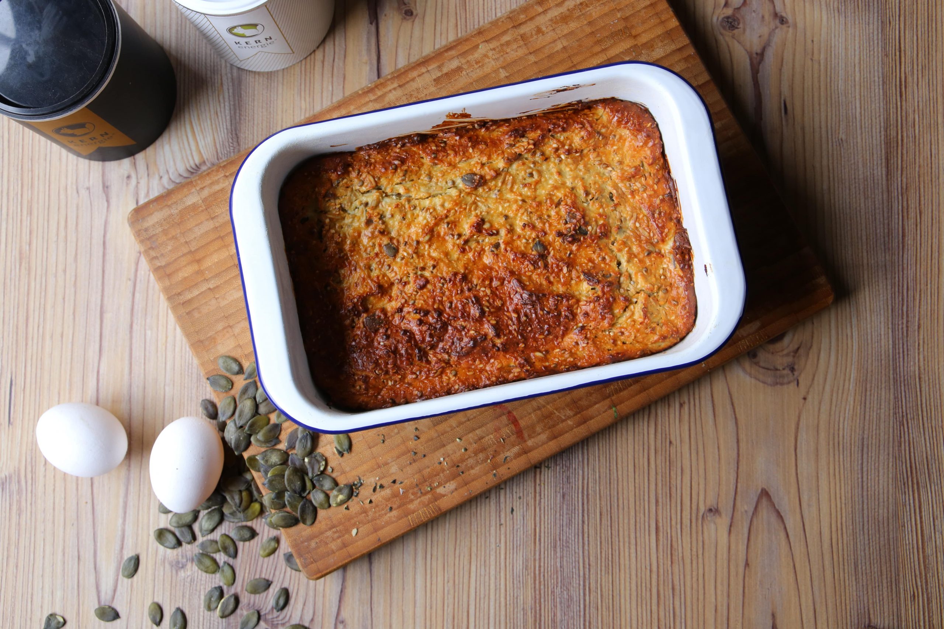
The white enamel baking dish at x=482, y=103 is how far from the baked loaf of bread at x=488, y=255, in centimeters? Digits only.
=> 8.0
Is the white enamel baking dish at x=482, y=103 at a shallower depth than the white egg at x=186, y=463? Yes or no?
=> Yes
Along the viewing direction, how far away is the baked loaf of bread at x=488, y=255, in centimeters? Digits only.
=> 38.7
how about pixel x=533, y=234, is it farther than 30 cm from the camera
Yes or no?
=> Yes
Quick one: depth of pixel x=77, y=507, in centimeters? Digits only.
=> 47.6
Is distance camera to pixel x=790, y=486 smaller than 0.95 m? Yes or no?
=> Yes
